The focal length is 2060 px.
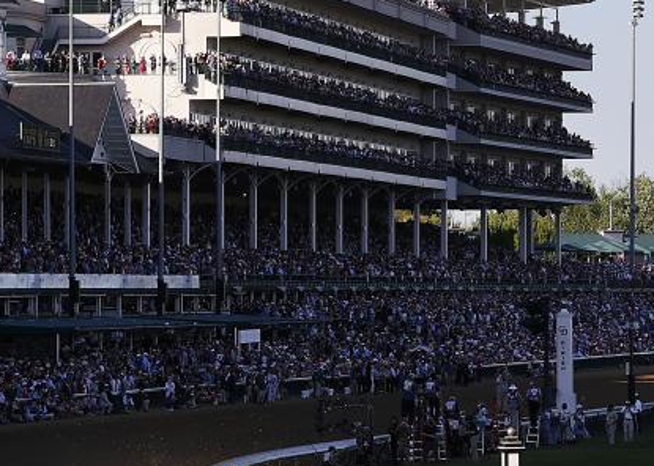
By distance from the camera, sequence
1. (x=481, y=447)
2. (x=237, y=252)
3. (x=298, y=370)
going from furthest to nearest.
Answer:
(x=237, y=252) > (x=298, y=370) > (x=481, y=447)

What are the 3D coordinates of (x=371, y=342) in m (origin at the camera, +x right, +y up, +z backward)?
(1.44, -3.59, -67.54)

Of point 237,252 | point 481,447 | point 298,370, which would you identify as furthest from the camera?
point 237,252

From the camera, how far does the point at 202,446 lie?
43302 millimetres

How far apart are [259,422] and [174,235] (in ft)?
87.5

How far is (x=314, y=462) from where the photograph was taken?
127 ft

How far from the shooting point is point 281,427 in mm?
47832

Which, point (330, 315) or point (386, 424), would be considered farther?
point (330, 315)

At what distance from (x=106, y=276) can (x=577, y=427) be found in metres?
17.2

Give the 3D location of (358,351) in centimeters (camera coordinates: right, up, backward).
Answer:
(97, -369, -6388)

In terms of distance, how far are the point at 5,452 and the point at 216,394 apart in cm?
1490

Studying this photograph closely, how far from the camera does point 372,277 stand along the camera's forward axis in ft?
249

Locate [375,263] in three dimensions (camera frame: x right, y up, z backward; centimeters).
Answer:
(188, -119, -7990)

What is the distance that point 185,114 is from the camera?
7797 cm

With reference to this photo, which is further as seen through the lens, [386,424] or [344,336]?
[344,336]

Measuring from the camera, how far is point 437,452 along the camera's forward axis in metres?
42.3

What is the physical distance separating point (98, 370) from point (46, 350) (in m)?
3.80

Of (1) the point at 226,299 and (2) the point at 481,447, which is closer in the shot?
(2) the point at 481,447

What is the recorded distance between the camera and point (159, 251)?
60.6 metres

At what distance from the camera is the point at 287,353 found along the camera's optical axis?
60.6 m

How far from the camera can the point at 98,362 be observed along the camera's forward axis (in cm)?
5289

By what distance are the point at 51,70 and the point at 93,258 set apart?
627 inches

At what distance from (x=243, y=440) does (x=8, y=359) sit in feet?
27.7
